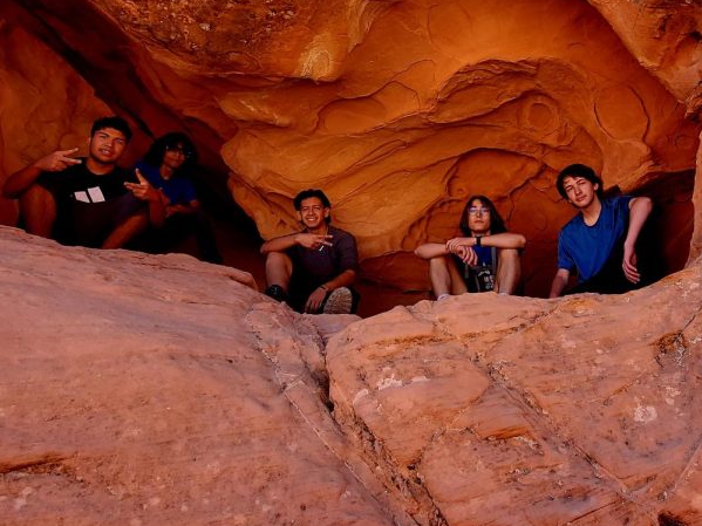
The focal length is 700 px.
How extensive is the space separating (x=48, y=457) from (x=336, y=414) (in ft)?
3.17

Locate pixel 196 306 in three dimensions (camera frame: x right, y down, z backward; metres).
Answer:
(-0.70, 0.19, -3.54)

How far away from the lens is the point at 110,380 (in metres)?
2.69

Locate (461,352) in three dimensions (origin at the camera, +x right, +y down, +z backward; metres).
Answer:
(0.47, 0.36, -2.92)

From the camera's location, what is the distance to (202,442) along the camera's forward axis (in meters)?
2.56

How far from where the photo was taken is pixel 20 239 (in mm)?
3724

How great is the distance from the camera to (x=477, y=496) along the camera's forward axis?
242cm

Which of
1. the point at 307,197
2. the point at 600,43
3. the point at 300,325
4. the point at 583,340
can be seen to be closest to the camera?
the point at 583,340

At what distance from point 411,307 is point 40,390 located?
1.53 meters

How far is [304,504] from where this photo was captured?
7.92ft

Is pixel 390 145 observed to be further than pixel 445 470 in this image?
Yes

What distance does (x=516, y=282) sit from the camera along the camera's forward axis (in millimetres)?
5368

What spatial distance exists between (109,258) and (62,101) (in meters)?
3.26

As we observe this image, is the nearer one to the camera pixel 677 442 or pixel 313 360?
pixel 677 442

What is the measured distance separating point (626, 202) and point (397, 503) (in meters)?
3.35

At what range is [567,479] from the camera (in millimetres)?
2411

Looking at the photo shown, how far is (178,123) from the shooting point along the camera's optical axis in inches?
267

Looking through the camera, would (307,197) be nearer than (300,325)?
No

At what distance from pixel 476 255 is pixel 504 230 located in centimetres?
47

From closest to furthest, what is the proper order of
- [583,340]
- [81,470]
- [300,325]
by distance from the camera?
[81,470] → [583,340] → [300,325]

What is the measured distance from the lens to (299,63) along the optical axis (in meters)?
4.98

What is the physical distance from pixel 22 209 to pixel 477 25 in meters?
3.83

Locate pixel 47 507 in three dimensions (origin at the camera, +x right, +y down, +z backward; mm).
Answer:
(-857, 698, -2316)
